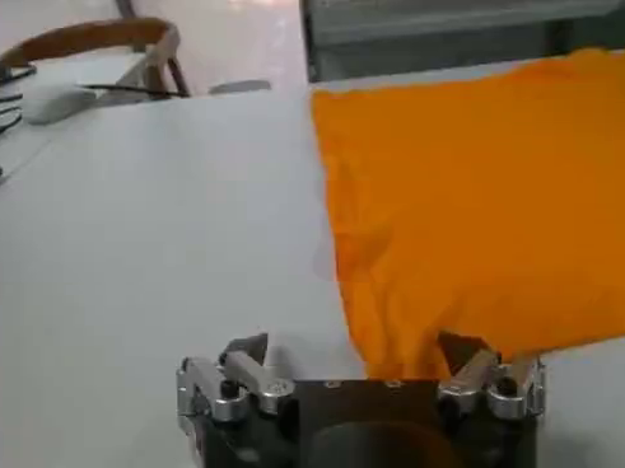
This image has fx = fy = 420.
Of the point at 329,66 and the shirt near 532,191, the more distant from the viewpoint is the point at 329,66.
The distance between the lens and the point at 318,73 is 1189mm.
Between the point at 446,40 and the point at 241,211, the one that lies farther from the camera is the point at 446,40.
